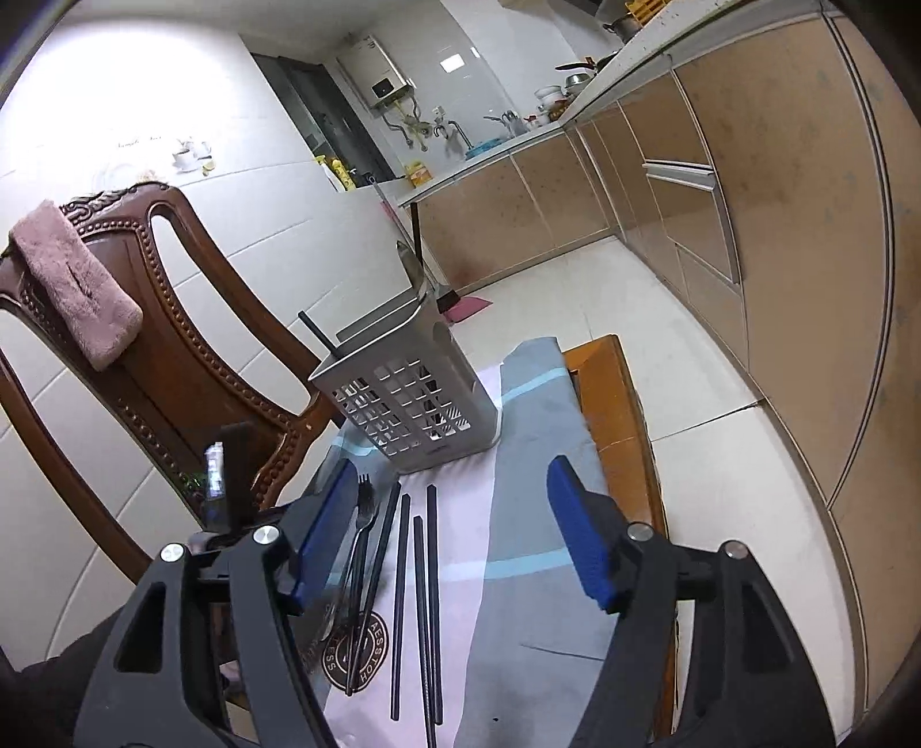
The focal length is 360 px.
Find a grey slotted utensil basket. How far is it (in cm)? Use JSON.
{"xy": [404, 382], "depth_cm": 33.1}
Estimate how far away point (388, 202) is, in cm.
178.5
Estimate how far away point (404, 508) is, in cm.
34.7
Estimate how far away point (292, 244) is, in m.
1.149
